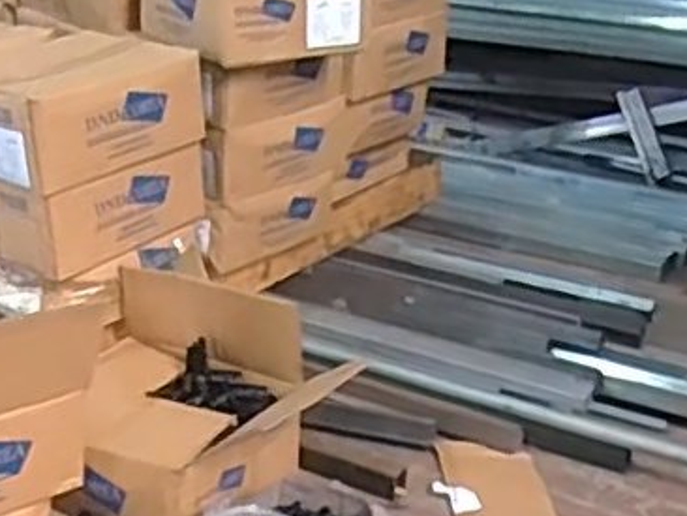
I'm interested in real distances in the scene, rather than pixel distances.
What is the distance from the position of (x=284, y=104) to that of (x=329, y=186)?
226 millimetres

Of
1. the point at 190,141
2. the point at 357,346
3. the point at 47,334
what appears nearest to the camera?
the point at 47,334

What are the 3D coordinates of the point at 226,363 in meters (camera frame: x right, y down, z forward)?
(-0.170, 0.152, 1.600)

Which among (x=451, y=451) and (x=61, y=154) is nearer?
(x=61, y=154)

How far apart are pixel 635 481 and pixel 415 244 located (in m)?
0.875

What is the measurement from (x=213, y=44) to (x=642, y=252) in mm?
1213

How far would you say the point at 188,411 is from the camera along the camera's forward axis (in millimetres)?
1492

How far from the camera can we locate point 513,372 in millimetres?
1800

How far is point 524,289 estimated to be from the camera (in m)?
2.074

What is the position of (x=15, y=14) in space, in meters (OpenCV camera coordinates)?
(-0.597, -0.445, 1.979)

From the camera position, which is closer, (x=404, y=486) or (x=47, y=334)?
(x=47, y=334)

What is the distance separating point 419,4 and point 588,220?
0.826 m

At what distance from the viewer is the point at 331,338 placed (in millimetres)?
1845

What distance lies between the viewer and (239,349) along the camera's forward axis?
62.41 inches

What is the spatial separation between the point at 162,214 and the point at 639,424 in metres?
0.799

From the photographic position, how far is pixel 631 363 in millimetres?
1907

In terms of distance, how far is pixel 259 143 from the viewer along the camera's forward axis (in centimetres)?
181.4

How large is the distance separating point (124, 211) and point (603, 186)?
59.24 inches

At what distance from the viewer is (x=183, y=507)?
1.394m

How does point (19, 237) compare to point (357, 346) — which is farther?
point (357, 346)

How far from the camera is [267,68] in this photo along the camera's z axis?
69.12 inches

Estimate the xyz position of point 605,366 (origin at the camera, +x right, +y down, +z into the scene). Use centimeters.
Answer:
(43.3, 18.0, 187.3)

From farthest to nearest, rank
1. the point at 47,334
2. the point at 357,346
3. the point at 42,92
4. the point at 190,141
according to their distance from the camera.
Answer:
the point at 357,346
the point at 190,141
the point at 42,92
the point at 47,334
